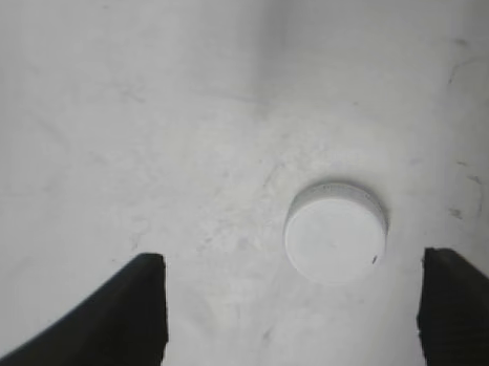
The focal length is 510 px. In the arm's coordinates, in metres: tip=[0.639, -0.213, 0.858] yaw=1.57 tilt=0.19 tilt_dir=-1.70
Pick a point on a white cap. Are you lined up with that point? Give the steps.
White cap: pixel (335, 233)
Where the gripper would land: (328, 170)
Offset right in the picture ≈ 0.004 m
Offset up in the picture ≈ -0.023 m
Picture right, in the arm's axes = (cos(yaw), sin(yaw)) = (cos(1.57), sin(1.57)) = (0.001, 1.000)
Picture up, in the arm's axes = (-sin(yaw), cos(yaw)) = (-1.000, 0.001)
Move = offset right × picture right + offset up × picture up = 0.004 × (0.001, 1.000) + (-0.023) × (-1.000, 0.001) = (0.023, 0.004) m
Target = tip + move = (0.639, -0.213) + (0.023, 0.004) = (0.662, -0.209) m
Length of the move = √(0.023² + 0.004²) = 0.023 m
Lined up (within 0.02 m)? 0.023 ≥ 0.02, so no
